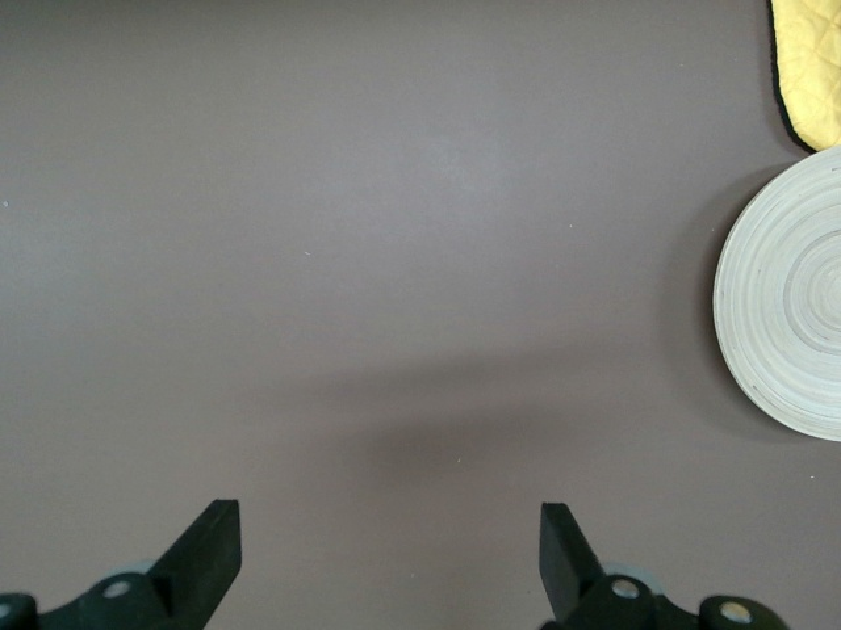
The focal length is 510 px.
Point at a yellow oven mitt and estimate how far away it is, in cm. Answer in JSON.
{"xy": [807, 25], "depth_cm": 48.4}
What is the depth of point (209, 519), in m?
0.136
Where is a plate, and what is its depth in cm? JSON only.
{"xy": [778, 276], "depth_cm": 51.6}
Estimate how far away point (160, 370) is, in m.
0.568
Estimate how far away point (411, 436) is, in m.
0.562
